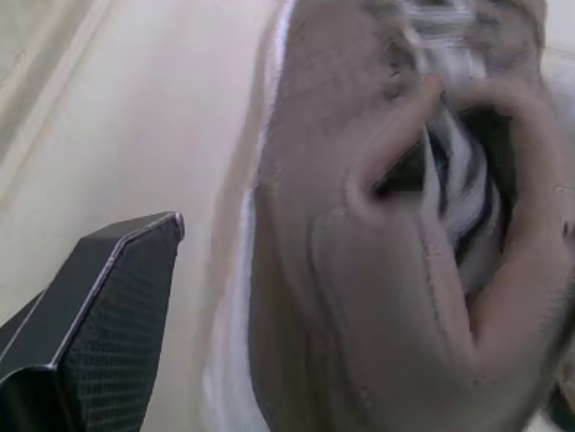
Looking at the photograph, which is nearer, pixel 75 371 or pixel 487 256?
pixel 75 371

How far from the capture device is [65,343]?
0.207ft

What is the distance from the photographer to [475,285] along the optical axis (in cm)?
8.5

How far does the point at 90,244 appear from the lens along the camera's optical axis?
3.12 inches

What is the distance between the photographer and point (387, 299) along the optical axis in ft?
0.24

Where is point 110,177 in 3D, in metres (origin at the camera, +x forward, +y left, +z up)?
(0.205, 0.063, 0.014)

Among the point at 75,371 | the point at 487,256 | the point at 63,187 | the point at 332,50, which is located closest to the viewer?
the point at 75,371

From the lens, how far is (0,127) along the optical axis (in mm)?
209

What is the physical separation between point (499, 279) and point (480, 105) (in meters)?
0.03

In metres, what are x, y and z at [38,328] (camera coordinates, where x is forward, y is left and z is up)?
(0.065, 0.028, -0.013)

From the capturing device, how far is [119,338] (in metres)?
0.07

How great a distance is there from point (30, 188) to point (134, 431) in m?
0.14

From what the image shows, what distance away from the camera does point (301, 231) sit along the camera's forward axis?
89 millimetres

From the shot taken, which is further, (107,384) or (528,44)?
(528,44)

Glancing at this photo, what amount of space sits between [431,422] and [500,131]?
5.0 cm

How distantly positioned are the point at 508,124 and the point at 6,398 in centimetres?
8.4

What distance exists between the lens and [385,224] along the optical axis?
0.08m

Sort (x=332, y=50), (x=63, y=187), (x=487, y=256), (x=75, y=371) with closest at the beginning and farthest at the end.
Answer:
(x=75, y=371) < (x=487, y=256) < (x=332, y=50) < (x=63, y=187)

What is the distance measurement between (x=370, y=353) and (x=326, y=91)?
0.06m

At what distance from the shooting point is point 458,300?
75mm

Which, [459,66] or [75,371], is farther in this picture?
[459,66]

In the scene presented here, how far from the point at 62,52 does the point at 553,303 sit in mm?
212

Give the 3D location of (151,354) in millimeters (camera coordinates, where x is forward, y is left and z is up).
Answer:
(87, 20, -21)
